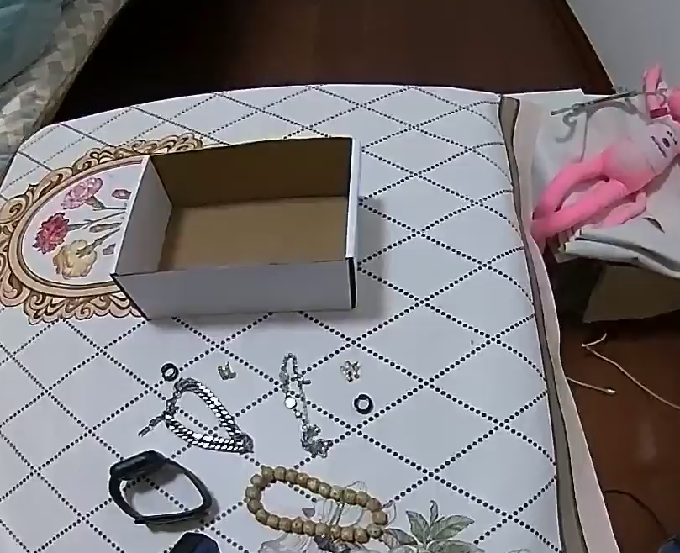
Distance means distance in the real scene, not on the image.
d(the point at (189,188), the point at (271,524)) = 0.290 m.
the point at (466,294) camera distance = 0.404 m.
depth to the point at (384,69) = 1.269 m.
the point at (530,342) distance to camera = 0.382 m.
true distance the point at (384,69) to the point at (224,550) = 1.210 m.
